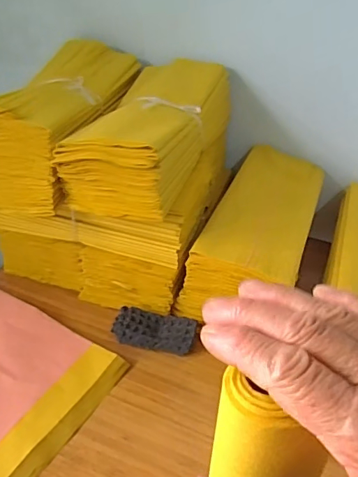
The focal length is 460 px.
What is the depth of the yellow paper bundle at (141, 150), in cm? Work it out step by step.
Edges: (69, 206), (227, 70)
Actual size ≈ 30.2 cm
Size in pixels = √((227 − 69)² + (206 − 70)²) = 208 px
Depth = focal length × actual size / size in pixels = 460 × 30.2 / 208 = 66.8 cm
